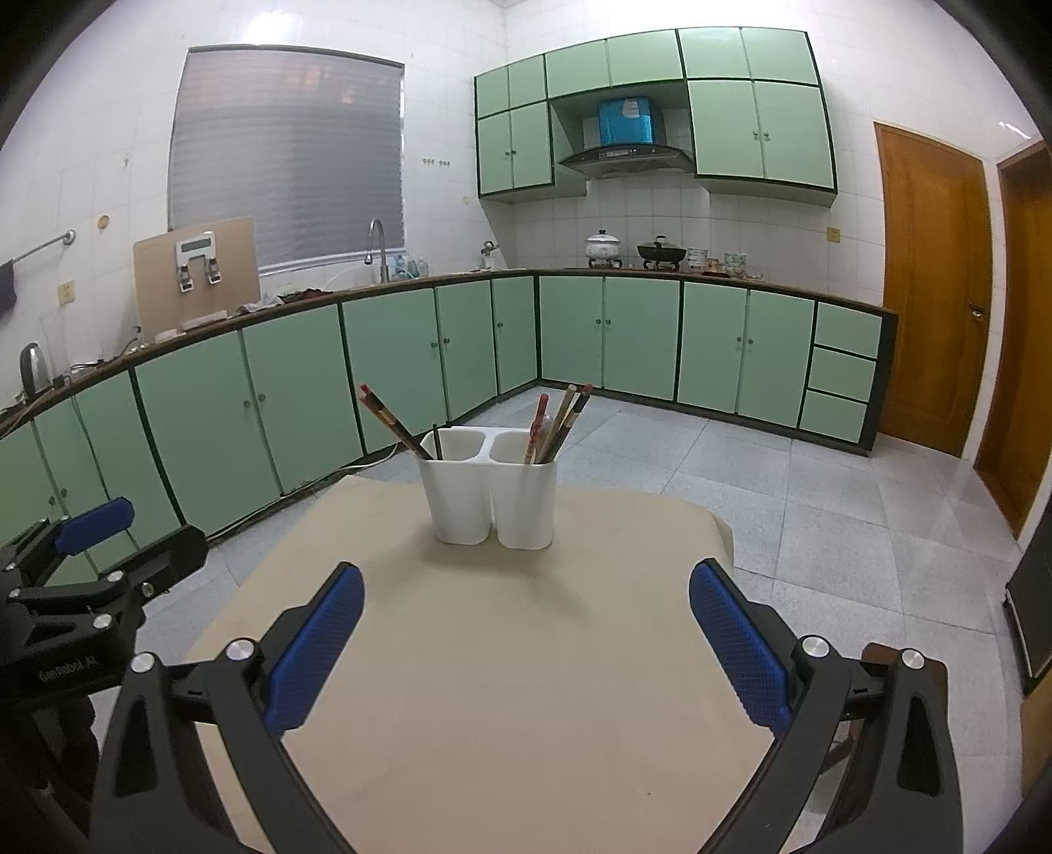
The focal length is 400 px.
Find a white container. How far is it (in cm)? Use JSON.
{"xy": [520, 491], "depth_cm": 41.3}
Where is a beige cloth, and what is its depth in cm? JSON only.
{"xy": [505, 701], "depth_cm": 27.8}
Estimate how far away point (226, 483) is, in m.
1.191
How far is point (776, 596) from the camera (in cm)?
92.9
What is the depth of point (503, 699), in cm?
28.0
